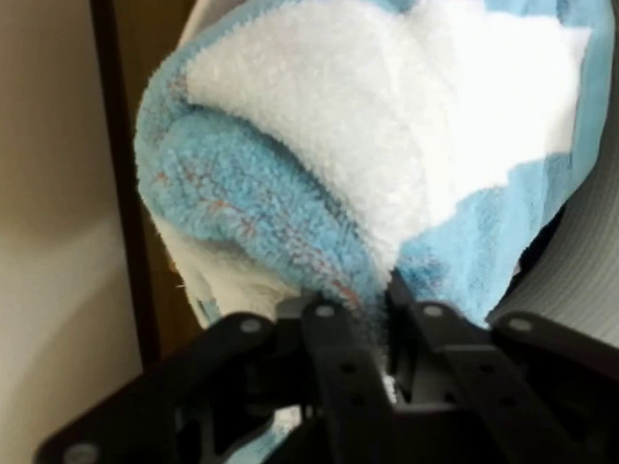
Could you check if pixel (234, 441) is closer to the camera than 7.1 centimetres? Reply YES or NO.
NO
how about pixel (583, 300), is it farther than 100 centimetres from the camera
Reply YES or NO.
NO
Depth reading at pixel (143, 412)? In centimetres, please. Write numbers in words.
nine centimetres
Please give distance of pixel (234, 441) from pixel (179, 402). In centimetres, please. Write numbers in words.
three centimetres
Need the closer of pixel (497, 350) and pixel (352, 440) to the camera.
pixel (352, 440)
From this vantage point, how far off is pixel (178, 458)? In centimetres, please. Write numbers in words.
nine centimetres
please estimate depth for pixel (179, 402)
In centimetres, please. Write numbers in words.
nine centimetres
